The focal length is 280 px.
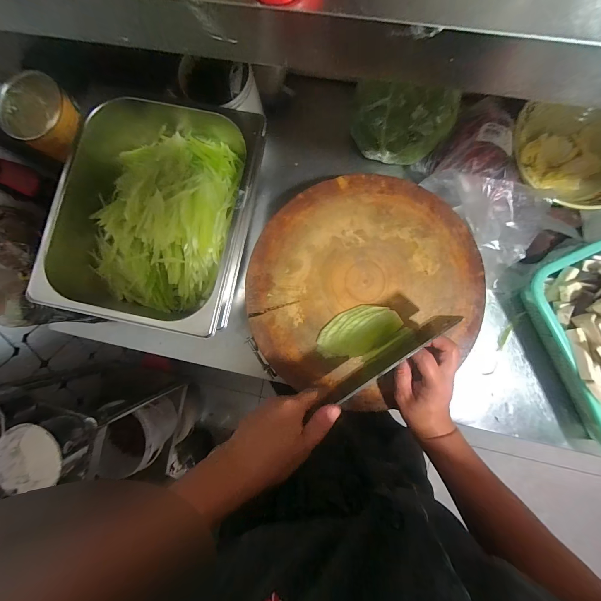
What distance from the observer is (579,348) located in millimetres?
399

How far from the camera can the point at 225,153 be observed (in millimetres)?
449

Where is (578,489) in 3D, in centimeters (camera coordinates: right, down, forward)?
(113.0, 76.7, 115.3)

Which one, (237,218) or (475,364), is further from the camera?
(475,364)

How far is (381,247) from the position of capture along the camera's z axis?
452 millimetres

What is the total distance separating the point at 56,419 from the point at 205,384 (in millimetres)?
703

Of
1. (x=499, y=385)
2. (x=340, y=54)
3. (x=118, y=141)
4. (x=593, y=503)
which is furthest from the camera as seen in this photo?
(x=593, y=503)

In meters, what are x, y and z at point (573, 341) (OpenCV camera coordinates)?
(0.393, 0.059, 0.404)

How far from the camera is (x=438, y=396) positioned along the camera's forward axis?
0.368 meters

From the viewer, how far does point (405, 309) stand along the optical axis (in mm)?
447

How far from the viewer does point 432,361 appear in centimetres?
36.2

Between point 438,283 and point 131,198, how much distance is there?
46.7cm

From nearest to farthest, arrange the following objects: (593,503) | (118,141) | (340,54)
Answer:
(340,54) → (118,141) → (593,503)

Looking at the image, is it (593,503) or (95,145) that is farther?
(593,503)

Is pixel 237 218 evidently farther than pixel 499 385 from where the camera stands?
No

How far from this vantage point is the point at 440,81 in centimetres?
38.5

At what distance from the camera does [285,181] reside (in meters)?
0.560

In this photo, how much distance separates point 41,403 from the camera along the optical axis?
0.793 m

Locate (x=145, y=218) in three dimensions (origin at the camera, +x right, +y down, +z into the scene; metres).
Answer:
(-0.211, -0.112, 0.382)

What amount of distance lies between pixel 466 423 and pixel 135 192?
65.4cm

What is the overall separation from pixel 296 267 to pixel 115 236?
275 millimetres

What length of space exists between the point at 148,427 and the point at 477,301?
0.857 meters

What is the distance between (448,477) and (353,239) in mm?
355
